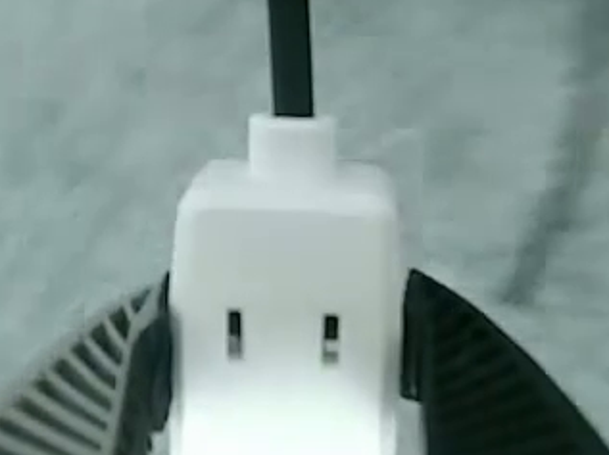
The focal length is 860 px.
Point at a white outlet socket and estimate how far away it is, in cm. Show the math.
Location: (279, 369)
Endpoints: (175, 325), (400, 337)
Apparent size = √((400 − 175)² + (337 − 325)²) = 225 px
Physical size ≈ 3.0 cm
Depth = focal length × physical size / apparent size = 860 × 3.0 / 225 = 11.5 cm
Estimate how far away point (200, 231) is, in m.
0.113
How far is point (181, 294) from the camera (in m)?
0.115
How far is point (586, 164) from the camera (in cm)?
23.1
